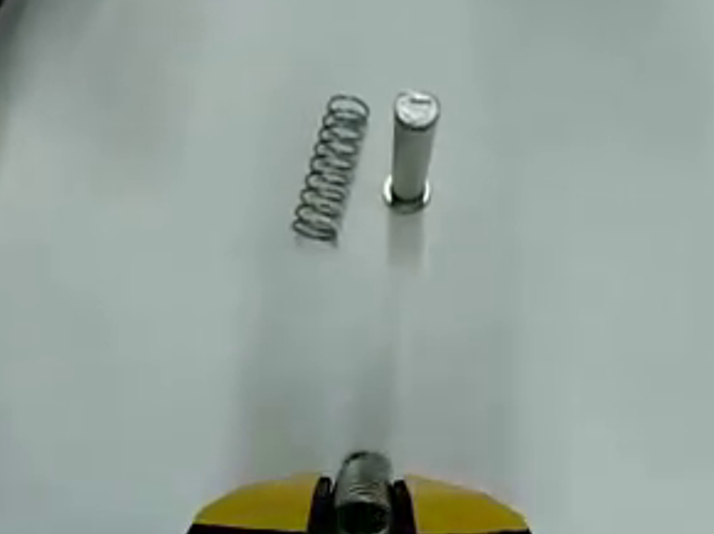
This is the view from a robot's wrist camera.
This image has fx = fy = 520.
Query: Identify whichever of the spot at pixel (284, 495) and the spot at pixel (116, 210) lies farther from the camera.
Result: The more distant is the spot at pixel (116, 210).
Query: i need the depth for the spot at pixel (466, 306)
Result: 17.2 centimeters from the camera.
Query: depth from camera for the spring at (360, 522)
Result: Somewhere near 10.4 centimeters.
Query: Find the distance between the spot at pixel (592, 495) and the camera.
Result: Roughly 15.4 centimeters.
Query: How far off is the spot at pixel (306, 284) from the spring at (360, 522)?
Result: ~9.0 centimeters
